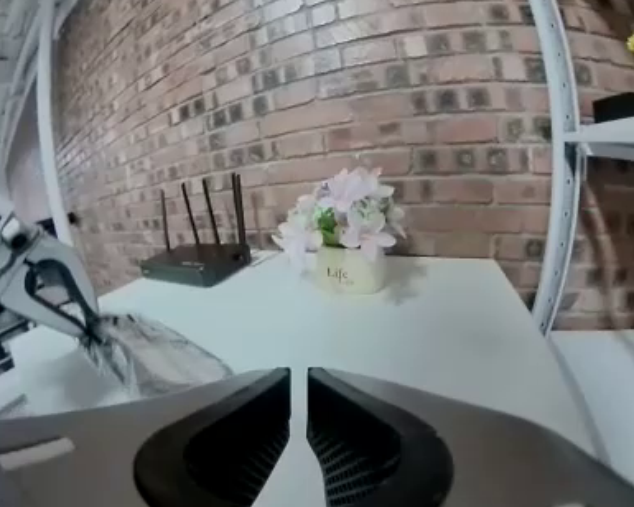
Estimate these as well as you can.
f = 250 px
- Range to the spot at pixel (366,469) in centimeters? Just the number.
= 7.0
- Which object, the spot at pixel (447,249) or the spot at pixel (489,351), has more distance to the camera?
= spot at pixel (447,249)
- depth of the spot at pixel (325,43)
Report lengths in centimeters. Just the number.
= 46.1
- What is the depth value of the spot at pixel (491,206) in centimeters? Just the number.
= 45.1
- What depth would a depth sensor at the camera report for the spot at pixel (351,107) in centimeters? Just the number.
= 49.3
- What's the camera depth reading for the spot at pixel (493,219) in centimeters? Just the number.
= 45.8
